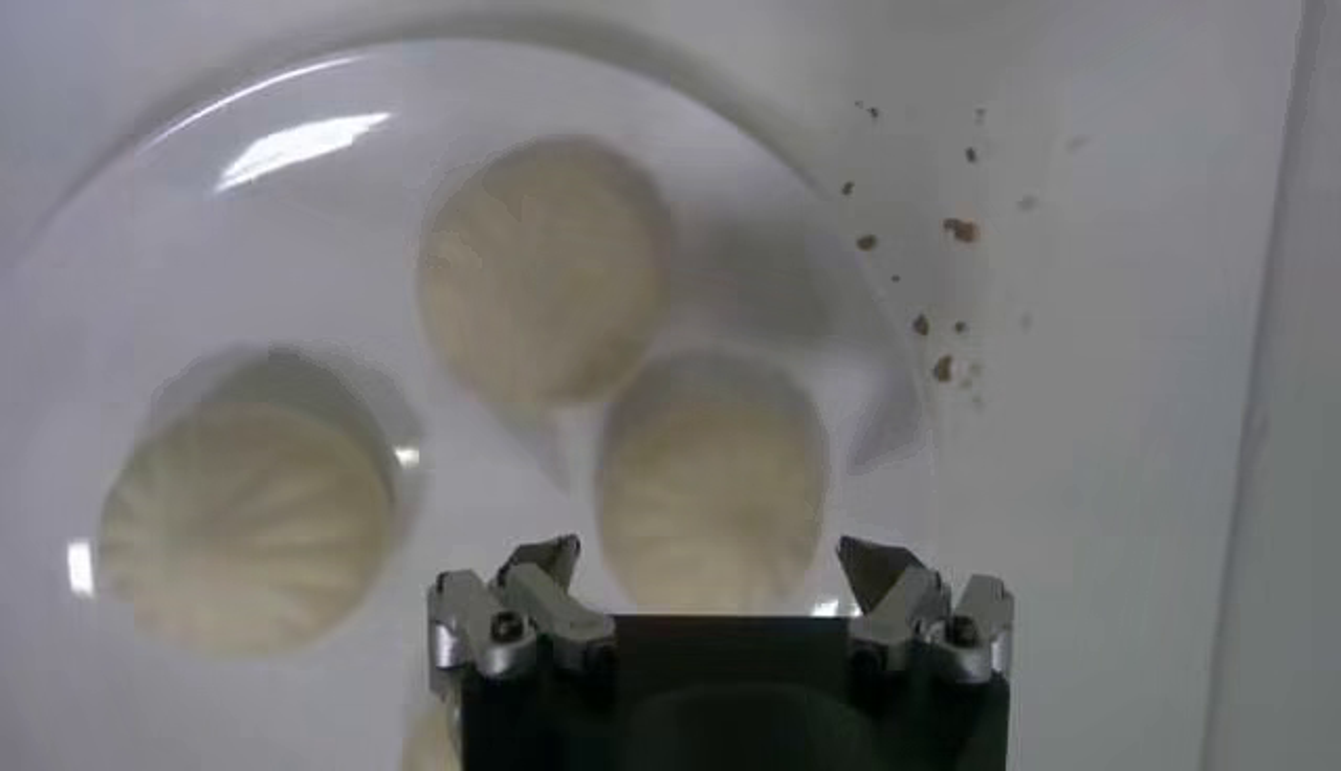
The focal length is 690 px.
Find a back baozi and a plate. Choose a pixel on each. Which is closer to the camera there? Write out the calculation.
Back baozi: at (713, 480), depth ≈ 25.7 cm
Plate: at (252, 231), depth ≈ 21.9 cm
Depths: 21.9 < 25.7
Closer: plate
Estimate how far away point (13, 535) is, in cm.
21.7
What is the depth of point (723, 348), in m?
0.26
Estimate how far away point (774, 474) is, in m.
0.26
